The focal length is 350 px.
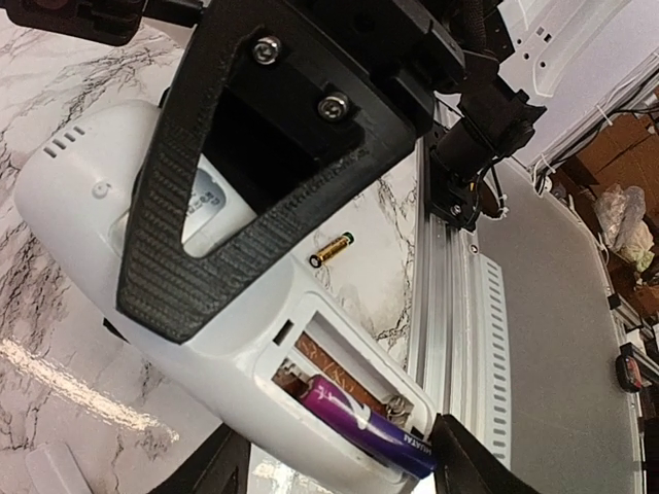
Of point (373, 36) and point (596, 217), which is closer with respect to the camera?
point (373, 36)

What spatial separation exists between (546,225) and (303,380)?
1.882 feet

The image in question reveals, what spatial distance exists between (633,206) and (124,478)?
2.122 m

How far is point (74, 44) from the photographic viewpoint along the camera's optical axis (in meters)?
0.242

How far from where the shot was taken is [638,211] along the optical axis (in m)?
1.351

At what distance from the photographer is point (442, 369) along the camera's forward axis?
25.8cm

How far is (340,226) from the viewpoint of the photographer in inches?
11.11

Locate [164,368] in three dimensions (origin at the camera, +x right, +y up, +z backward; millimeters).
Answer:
(-36, -24, -65)

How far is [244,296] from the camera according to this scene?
0.071m

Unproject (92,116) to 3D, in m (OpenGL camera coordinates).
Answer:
(-0.054, 0.031, -0.060)

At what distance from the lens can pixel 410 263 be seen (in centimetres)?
30.1

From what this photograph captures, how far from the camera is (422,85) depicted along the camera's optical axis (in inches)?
3.53

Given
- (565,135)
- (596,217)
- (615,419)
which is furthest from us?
(596,217)

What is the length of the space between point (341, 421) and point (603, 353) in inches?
22.01

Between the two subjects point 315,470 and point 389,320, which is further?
point 389,320

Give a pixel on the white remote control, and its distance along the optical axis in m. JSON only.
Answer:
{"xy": [83, 237], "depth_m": 0.055}

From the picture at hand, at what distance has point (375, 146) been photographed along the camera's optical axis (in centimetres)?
8.2

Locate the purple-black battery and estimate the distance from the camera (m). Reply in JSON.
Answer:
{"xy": [366, 424], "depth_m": 0.079}

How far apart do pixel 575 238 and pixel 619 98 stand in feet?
0.939
